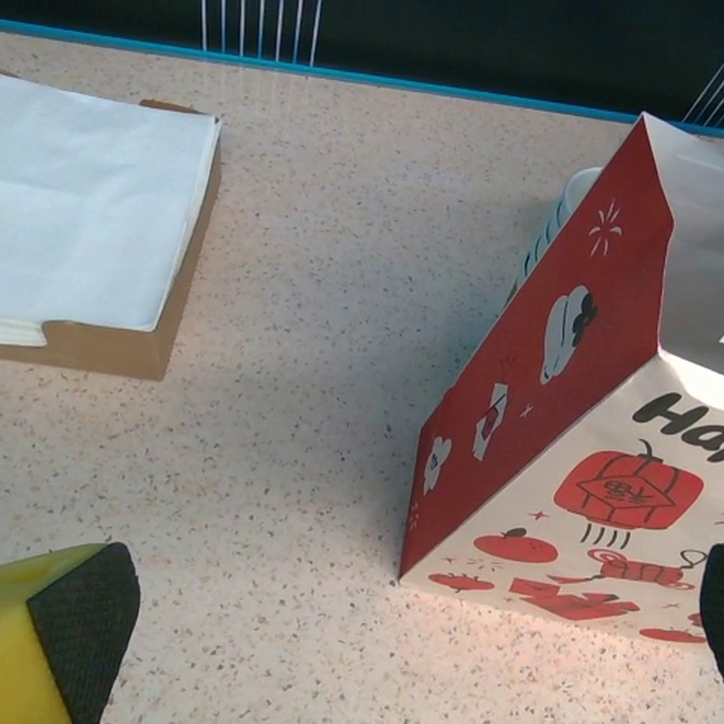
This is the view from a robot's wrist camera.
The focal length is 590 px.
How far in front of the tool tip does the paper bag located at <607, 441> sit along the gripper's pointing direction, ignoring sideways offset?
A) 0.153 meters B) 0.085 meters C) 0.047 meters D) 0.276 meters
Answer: B
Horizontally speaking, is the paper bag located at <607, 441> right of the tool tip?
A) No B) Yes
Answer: B
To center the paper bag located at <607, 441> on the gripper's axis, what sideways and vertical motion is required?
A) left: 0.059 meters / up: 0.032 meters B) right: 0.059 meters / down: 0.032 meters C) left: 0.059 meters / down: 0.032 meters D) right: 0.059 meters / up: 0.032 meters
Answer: B
